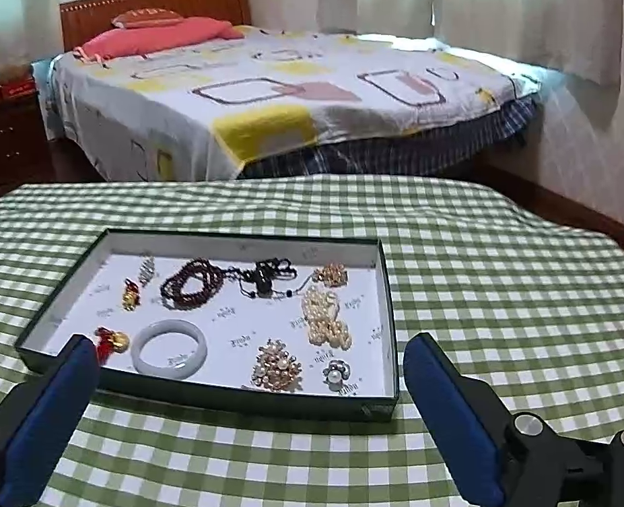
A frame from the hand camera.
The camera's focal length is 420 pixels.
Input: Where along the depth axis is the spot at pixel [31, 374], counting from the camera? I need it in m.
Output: 0.31
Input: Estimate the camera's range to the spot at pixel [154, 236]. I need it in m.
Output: 0.47
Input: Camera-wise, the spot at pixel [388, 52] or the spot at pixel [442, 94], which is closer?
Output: spot at pixel [442, 94]
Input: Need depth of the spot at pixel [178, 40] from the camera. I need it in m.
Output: 1.98
